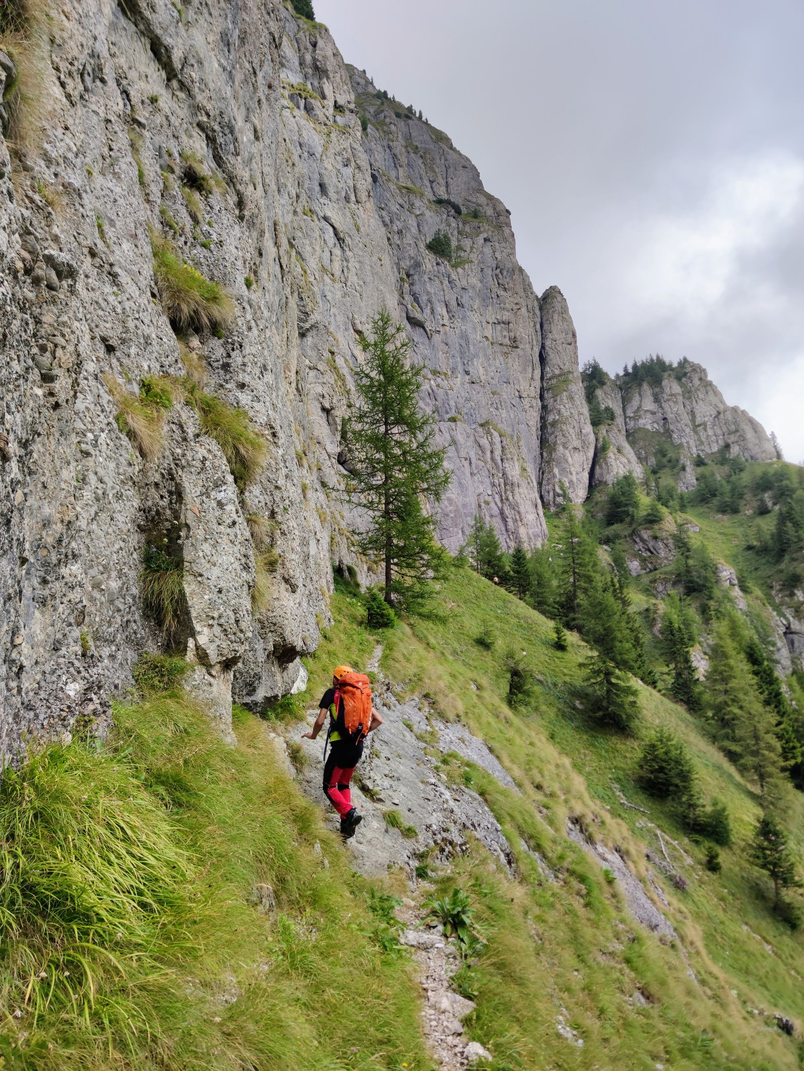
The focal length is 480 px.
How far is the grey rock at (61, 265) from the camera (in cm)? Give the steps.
Endpoints: (46, 250), (72, 277)
Real size ≈ 35.4 cm
Size in the image = √((72 − 46)² + (277 − 250)²) = 37 px
Depth = focal length × real size ÷ size in the image = 480 × 35.4 ÷ 37 = 459.2 cm
